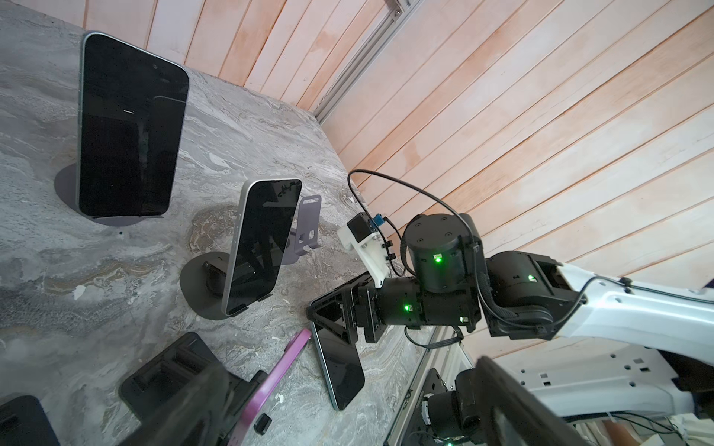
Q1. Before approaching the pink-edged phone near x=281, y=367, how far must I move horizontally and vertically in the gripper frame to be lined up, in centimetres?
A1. Left: 4.4 centimetres, then down: 5.9 centimetres.

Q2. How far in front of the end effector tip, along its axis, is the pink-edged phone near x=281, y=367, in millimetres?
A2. Roughly 44 millimetres.

